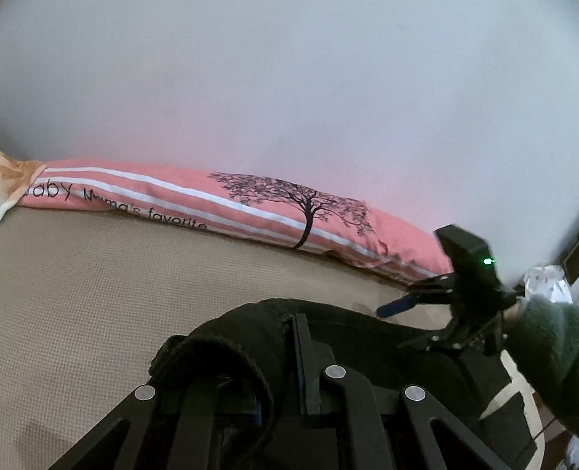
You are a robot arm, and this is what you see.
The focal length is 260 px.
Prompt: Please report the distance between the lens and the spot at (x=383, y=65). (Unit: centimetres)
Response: 38.2 cm.

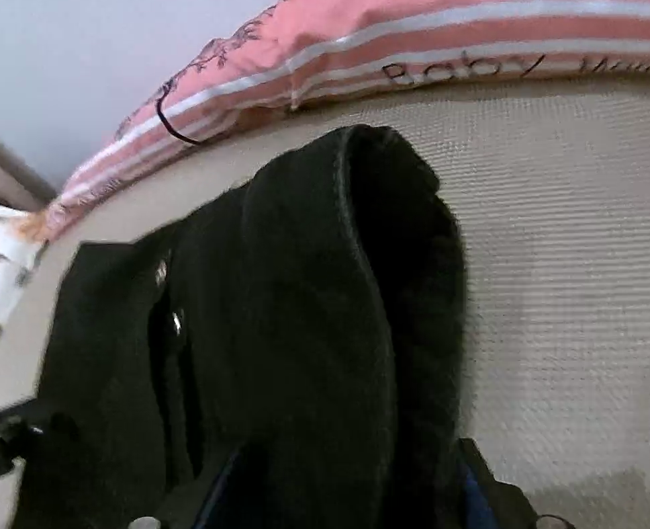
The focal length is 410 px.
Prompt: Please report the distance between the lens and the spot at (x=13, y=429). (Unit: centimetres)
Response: 15.6 cm.

